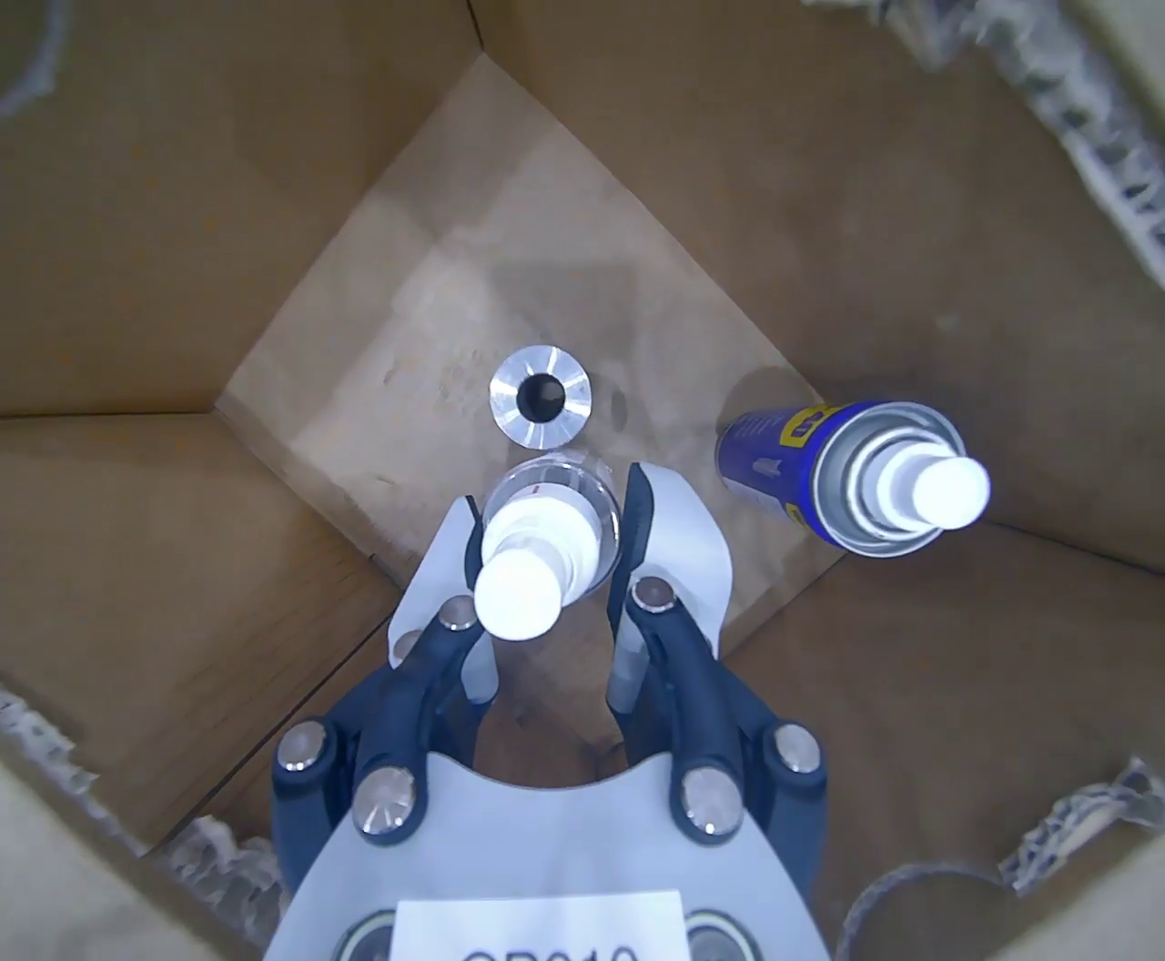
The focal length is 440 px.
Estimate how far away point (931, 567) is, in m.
0.167
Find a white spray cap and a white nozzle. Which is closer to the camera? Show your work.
White spray cap: at (537, 547), depth ≈ 8.0 cm
White nozzle: at (874, 492), depth ≈ 11.1 cm
Comparison: 8.0 < 11.1
Closer to the camera: white spray cap
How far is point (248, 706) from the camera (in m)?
0.142
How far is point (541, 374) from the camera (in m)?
0.165
